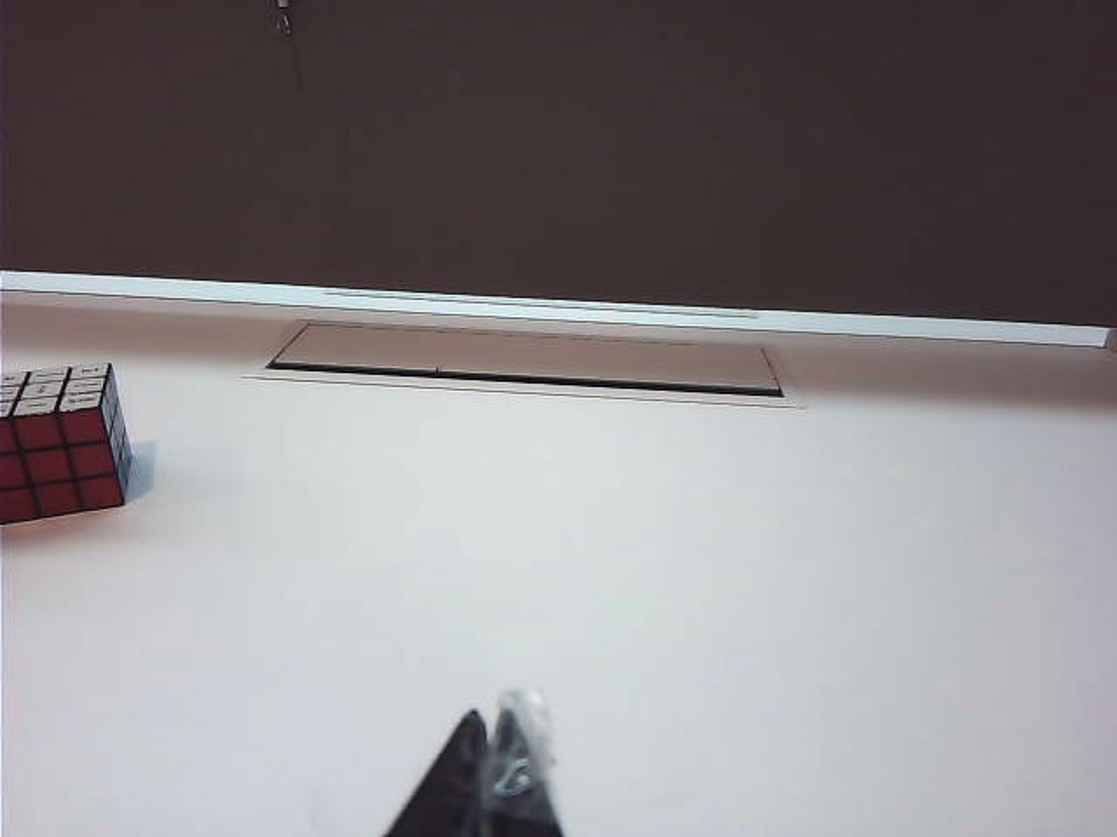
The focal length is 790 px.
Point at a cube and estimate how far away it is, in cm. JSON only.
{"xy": [65, 445], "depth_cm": 38.7}
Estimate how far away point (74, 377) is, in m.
0.411
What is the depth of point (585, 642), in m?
0.335
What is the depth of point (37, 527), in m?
0.391
